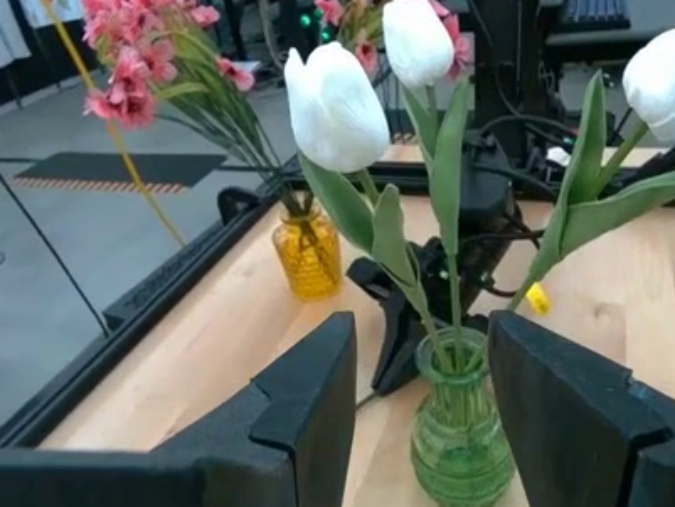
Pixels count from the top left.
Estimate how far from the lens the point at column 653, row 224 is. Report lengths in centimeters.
I'd say 65.0 centimeters.

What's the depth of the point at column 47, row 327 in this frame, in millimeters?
About 2338 millimeters from the camera.

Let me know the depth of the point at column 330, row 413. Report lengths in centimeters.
Somewhere near 8.0 centimeters.

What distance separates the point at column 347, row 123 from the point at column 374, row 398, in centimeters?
Roughly 35.6 centimeters.

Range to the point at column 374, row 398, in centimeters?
49.9 centimeters or so.

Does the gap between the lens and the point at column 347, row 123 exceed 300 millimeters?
no

